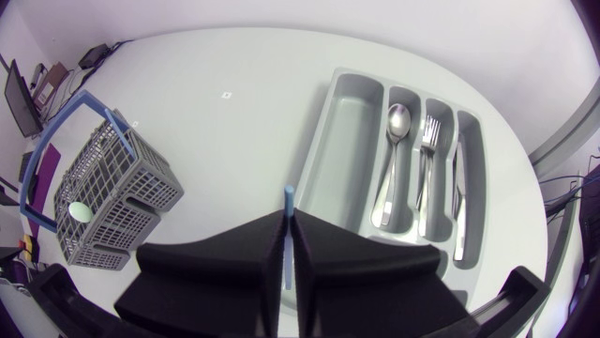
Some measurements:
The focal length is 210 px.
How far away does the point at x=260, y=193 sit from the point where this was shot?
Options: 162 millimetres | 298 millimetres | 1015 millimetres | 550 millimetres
298 millimetres
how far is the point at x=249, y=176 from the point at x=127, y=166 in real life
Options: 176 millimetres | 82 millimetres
176 millimetres
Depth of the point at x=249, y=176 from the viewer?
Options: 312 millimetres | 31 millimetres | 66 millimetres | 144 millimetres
312 millimetres
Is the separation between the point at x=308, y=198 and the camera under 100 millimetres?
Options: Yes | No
No
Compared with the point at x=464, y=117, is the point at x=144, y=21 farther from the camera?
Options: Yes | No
Yes
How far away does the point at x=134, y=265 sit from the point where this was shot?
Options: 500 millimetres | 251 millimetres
251 millimetres
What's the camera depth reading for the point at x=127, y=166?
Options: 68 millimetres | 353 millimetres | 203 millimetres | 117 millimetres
203 millimetres
